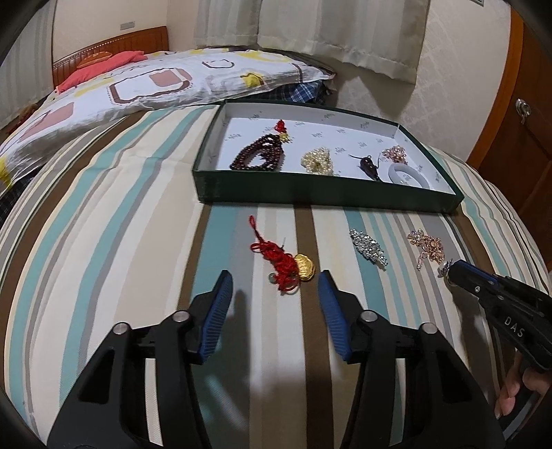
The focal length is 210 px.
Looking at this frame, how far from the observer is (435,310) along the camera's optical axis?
131 millimetres

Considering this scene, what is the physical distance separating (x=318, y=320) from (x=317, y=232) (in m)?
0.075

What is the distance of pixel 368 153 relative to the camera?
0.939ft

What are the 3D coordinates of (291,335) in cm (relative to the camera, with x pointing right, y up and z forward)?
(0.9, -6.9, 11.7)

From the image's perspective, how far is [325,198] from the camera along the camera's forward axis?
189 mm

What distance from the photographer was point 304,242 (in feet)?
0.546

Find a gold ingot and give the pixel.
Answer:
[288, 271]

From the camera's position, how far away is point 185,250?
148mm

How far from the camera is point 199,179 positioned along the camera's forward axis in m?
0.163

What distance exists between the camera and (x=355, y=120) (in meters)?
0.326

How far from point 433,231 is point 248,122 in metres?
0.299

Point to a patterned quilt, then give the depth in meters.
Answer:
[121, 86], 0.399 meters

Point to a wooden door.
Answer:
(518, 121)

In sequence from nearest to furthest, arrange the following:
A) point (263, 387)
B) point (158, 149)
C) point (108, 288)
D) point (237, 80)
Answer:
point (263, 387) < point (108, 288) < point (158, 149) < point (237, 80)

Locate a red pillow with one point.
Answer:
(100, 67)

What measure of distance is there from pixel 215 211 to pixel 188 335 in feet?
0.402

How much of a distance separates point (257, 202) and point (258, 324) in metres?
0.106

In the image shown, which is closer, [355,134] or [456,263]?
[456,263]

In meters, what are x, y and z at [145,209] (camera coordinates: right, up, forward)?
(-0.120, 0.012, 0.169)

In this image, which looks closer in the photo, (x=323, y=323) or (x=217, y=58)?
(x=323, y=323)

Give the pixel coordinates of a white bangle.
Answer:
[410,172]

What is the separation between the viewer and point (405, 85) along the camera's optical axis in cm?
60.9

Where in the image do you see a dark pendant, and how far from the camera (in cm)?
(366, 162), 24.3 cm
